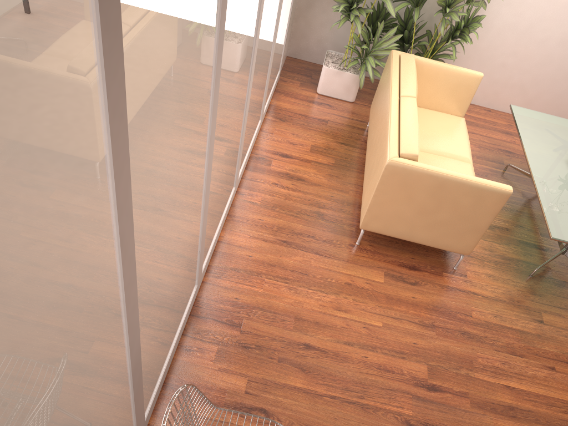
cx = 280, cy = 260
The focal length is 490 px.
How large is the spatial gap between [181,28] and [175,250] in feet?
3.21

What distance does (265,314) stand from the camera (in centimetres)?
319

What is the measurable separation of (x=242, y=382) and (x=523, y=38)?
4736mm

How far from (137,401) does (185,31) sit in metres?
1.52

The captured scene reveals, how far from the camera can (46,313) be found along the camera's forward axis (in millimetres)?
1029

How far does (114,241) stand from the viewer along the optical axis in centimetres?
134

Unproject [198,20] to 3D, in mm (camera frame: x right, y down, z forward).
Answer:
(-271, -793, 1616)

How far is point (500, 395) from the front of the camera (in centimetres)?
309

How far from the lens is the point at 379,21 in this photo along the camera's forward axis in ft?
16.0

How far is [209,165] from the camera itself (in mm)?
2456

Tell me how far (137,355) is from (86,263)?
83cm

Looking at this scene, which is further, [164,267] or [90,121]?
[164,267]

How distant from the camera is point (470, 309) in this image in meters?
3.54

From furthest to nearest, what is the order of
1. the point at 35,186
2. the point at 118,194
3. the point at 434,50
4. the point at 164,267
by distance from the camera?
the point at 434,50
the point at 164,267
the point at 118,194
the point at 35,186

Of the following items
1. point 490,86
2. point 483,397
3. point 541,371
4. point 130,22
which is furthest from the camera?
point 490,86

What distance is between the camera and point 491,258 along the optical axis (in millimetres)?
3958

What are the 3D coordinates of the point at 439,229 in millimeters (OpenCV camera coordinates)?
(1145, -221, 3534)

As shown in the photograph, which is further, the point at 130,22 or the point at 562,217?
the point at 562,217

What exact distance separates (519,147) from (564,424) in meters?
3.26

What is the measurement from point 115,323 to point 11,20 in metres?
1.03

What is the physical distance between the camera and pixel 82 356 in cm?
132

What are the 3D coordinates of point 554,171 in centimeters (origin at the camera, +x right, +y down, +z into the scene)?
(221, -72, 395)

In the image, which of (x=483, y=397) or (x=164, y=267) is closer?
(x=164, y=267)
